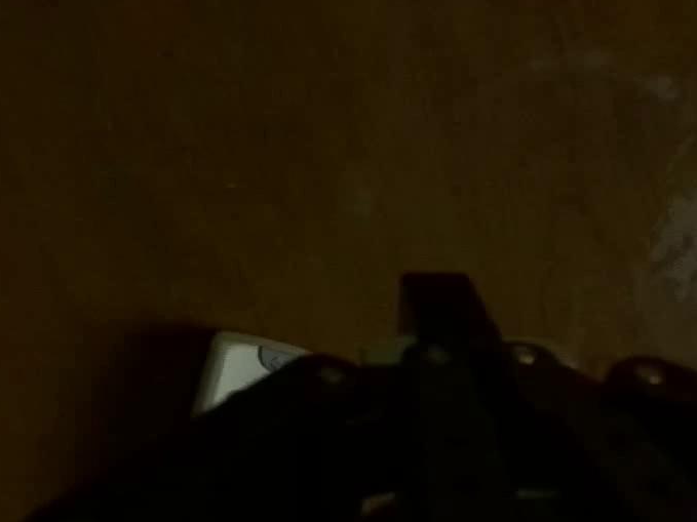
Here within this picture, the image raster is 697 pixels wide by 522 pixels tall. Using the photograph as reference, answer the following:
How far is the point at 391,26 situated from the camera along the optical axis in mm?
281

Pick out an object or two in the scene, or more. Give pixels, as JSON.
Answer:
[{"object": "grey button", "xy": [278, 357]}]

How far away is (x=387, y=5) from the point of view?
0.279 meters

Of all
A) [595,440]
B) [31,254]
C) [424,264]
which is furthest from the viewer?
[424,264]

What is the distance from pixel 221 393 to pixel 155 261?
2.24 inches

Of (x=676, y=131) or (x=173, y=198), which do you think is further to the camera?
(x=676, y=131)

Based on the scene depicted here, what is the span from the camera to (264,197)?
28.7 cm

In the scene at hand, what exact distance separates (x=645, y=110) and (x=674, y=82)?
0.050 feet

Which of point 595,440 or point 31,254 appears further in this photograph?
point 31,254

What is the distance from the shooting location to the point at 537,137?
299 mm

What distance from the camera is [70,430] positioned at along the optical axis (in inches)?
11.58

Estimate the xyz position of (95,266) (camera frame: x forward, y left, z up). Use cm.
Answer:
(28.2, 9.7, -0.2)

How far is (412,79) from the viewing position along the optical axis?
28.7 cm

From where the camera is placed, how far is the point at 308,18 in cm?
27.6

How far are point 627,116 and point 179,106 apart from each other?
174 mm

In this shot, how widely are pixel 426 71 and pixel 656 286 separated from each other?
0.131m

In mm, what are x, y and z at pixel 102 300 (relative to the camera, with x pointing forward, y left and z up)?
(286, 96, -16)

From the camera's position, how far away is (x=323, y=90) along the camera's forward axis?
282 mm
